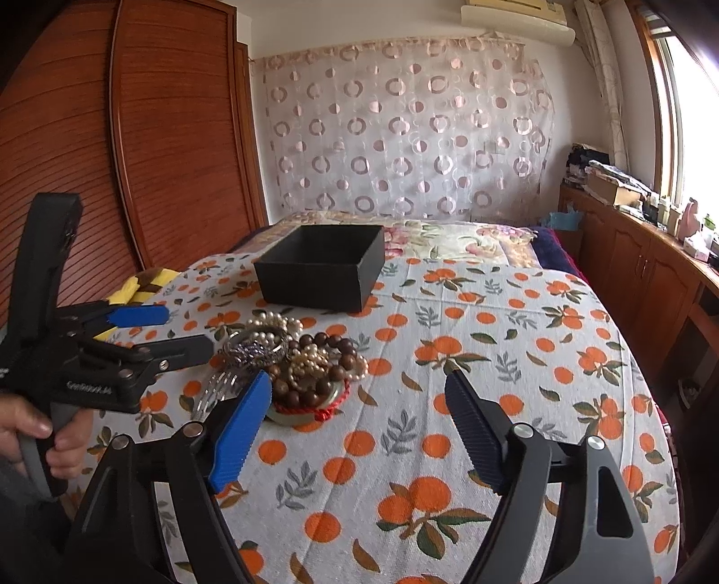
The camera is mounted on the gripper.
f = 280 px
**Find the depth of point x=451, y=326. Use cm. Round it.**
About 27 cm.

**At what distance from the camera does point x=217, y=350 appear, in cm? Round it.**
Estimated at 26 cm.

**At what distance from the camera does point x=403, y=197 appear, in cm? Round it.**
Roughly 205 cm from the viewpoint.

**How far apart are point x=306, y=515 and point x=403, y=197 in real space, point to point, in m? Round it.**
Roughly 2.18 m in a straight line.

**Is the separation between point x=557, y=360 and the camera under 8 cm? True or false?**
false

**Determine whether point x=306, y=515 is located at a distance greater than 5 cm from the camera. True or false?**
true

